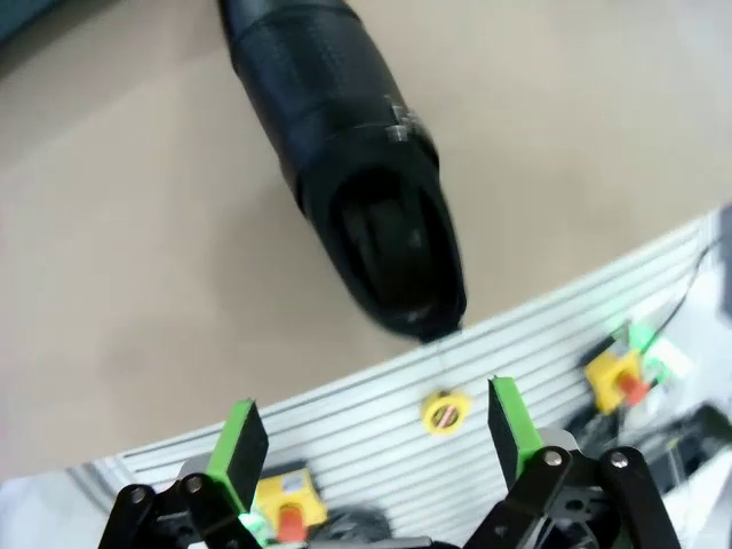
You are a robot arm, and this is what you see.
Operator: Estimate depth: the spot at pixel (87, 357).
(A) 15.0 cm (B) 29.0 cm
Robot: B
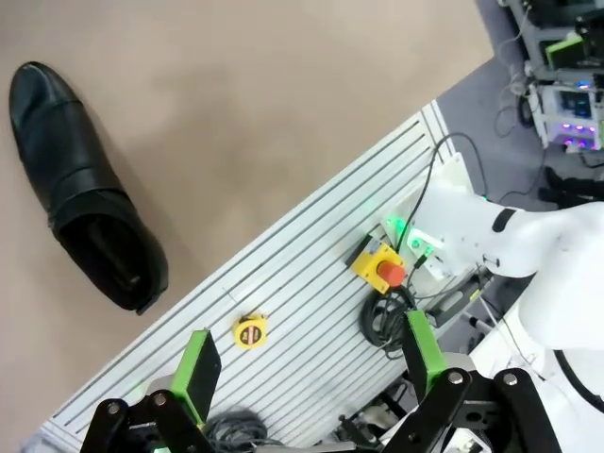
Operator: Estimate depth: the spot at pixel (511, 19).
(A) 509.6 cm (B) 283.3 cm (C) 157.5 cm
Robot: C
